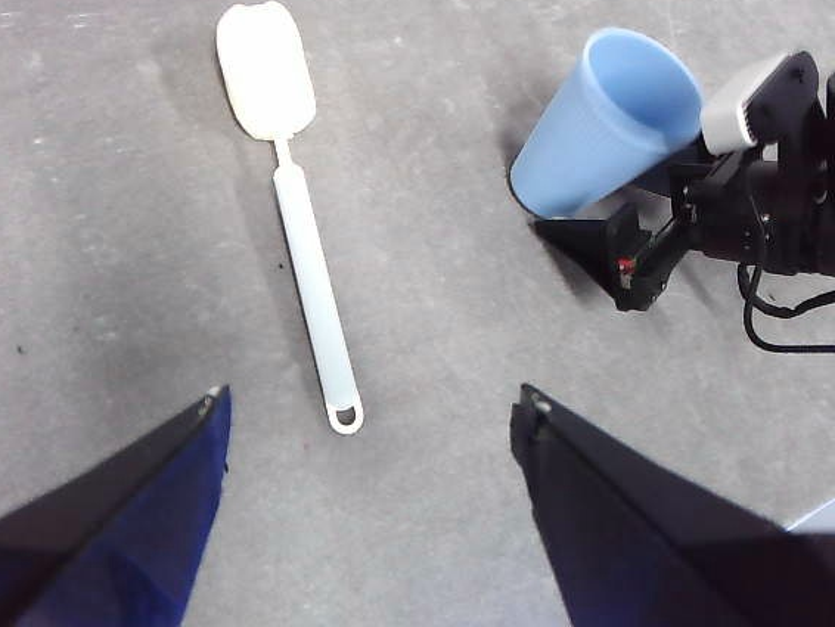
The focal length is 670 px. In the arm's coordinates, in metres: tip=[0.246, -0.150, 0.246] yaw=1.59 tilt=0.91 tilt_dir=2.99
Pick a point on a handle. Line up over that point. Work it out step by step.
Handle: at (341, 397)
Where the gripper would land: (278, 570)
Error right in the image ≈ 0.028 m
Error up in the image ≈ 0.086 m
Image right, in the arm's axes = (cos(yaw), sin(yaw)) = (cos(1.59), sin(1.59)) = (-0.019, 1.000)
Image up, in the arm's axes = (-sin(yaw), cos(yaw)) = (-1.000, -0.019)
Move = error right · image right + error up · image up = 0.028 · (-0.019, 1.000) + 0.086 · (-1.000, -0.019) = (-0.087, 0.026) m
Goal = tip + move = (0.246, -0.150) + (-0.087, 0.026) = (0.159, -0.124) m
Length of the move = √((-0.087)² + 0.026²) = 0.091 m
Already lined up (within 0.02 m)? 0.091 ≥ 0.02, so no
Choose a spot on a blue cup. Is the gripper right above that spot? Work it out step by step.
Blue cup: at (630, 129)
Where the gripper would land: (278, 570)
Error right in the image ≈ 0.166 m
Error up in the image ≈ 0.207 m
Image right, in the arm's axes = (cos(yaw), sin(yaw)) = (cos(1.59), sin(1.59)) = (-0.019, 1.000)
Image up, in the arm's axes = (-sin(yaw), cos(yaw)) = (-1.000, -0.019)
Move = error right · image right + error up · image up = 0.166 · (-0.019, 1.000) + 0.207 · (-1.000, -0.019) = (-0.210, 0.162) m
Goal = tip + move = (0.246, -0.150) + (-0.210, 0.162) = (0.036, 0.012) m
Length of the move = √((-0.210)² + 0.162²) = 0.265 m
Lined up (within 0.02 m)? 0.265 ≥ 0.02, so no
